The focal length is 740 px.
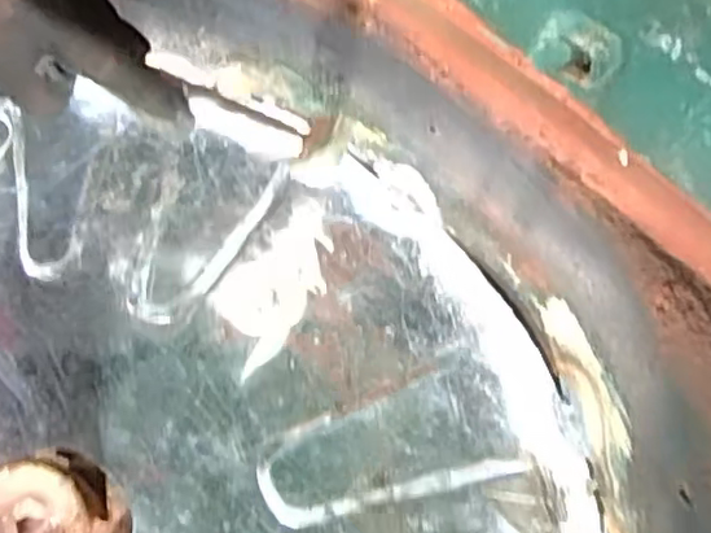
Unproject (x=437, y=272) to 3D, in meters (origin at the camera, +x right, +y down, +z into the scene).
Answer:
(0.043, 0.004, 0.429)

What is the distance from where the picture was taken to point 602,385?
36.2cm

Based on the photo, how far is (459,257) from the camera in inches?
16.83

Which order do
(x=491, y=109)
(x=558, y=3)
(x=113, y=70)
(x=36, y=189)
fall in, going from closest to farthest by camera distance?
(x=558, y=3), (x=113, y=70), (x=491, y=109), (x=36, y=189)

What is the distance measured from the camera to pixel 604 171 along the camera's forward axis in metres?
0.32

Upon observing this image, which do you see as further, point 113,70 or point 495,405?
point 495,405

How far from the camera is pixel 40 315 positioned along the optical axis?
38.4 cm

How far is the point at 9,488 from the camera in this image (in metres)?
0.30

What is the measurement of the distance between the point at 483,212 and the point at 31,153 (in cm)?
26.7

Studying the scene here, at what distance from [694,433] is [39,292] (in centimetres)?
32.1

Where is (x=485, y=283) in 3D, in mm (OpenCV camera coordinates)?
(68, 10, 421)

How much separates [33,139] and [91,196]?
56 millimetres

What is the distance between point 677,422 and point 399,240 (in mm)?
175

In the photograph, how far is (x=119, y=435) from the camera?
1.180 ft

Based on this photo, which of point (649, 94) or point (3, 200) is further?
point (3, 200)

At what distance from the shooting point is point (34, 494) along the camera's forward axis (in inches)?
12.17

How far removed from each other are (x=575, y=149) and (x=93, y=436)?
0.26 metres

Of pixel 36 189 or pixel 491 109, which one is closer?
pixel 491 109

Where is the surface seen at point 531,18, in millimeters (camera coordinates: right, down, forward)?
(57, -82, 264)

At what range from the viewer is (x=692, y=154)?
25.6 cm

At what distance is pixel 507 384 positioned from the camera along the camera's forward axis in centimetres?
40.3

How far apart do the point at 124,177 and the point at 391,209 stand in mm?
160

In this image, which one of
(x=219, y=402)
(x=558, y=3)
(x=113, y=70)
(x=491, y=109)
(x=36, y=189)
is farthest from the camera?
(x=36, y=189)
